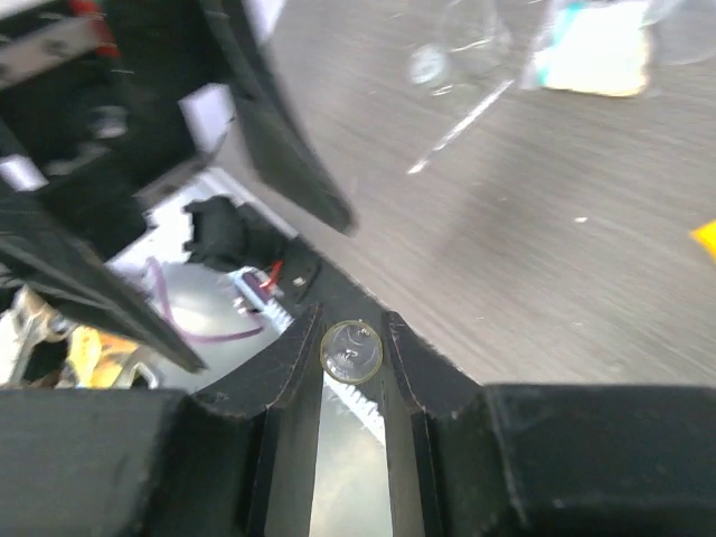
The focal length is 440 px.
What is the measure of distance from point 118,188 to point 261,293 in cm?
47.3

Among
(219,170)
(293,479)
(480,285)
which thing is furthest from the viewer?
(219,170)

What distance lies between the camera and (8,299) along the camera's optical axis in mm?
1272

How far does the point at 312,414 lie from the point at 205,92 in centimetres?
16.5

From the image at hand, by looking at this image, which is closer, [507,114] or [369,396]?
[507,114]

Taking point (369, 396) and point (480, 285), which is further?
point (369, 396)

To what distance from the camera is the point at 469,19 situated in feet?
1.643

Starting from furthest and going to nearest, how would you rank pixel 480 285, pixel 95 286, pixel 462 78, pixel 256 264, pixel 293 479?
pixel 256 264
pixel 462 78
pixel 480 285
pixel 95 286
pixel 293 479

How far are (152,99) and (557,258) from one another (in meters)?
0.365

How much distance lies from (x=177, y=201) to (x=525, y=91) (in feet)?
2.050

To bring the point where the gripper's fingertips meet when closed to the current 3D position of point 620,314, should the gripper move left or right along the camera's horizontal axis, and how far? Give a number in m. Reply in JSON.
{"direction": "right", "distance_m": 0.230}

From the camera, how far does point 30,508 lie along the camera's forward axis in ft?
0.097

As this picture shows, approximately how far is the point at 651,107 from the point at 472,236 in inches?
7.66

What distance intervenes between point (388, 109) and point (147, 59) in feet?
1.365

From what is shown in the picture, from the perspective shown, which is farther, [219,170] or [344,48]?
[219,170]

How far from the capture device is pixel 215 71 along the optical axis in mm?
203

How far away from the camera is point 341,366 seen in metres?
0.128

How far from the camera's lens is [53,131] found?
172 mm

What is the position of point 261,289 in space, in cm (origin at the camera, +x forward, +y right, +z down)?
(65.8, -14.8, 3.2)

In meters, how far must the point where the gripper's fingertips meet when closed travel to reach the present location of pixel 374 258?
0.397

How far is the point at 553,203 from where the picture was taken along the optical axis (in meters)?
0.424

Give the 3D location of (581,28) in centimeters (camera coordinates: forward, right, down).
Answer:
(39.9, 20.4, -22.0)

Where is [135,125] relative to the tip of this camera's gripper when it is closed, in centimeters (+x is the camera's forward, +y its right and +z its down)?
(4.4, -9.7, -8.1)

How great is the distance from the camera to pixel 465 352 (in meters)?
0.461

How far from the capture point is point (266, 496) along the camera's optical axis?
6.7 centimetres

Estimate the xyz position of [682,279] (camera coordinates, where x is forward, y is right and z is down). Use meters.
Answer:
(0.355, 0.265, 0.009)

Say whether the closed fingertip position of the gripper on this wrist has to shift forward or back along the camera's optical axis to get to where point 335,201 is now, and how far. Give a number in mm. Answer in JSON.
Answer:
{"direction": "forward", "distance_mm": 59}
